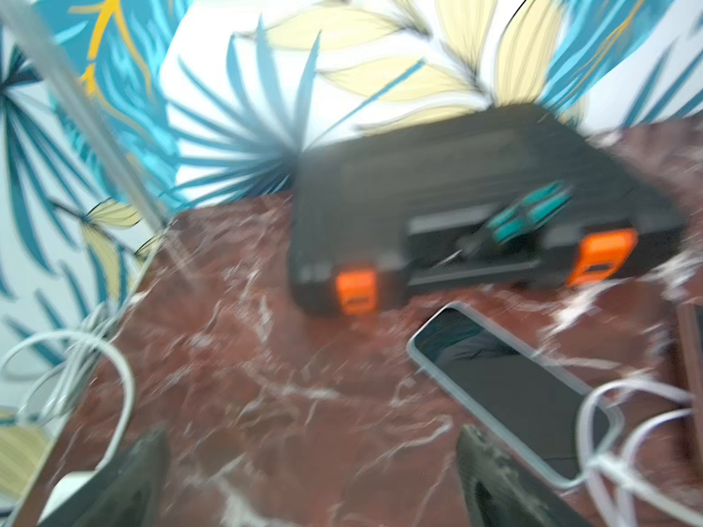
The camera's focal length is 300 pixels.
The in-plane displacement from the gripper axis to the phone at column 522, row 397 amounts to 0.179 meters to the right and 0.117 meters down.
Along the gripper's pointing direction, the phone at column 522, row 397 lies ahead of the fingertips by 0.119 meters.
